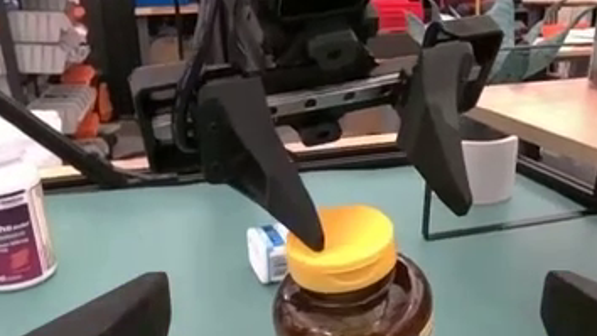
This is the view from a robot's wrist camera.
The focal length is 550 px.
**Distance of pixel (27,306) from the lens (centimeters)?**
43.2 centimeters

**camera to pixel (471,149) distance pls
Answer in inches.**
23.2 inches

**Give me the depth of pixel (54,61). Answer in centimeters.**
253.8 centimeters

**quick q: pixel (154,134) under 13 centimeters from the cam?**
no

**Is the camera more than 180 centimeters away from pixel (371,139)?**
no

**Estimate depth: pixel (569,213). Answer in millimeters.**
575 millimeters

